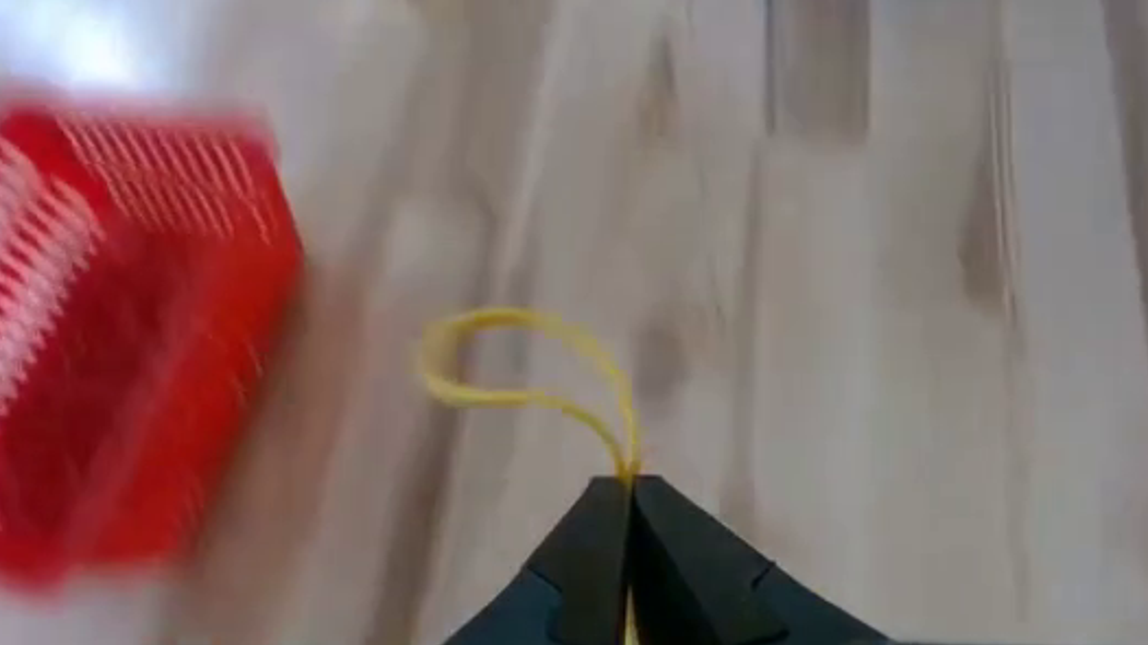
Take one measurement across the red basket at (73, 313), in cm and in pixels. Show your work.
Actual size ≈ 15.1 cm
Edges: (2, 577), (130, 113)
Size in pixels = √((130 − 2)² + (577 − 113)²) = 481 px
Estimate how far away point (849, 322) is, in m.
0.241
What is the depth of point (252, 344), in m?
0.248
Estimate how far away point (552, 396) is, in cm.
24.2
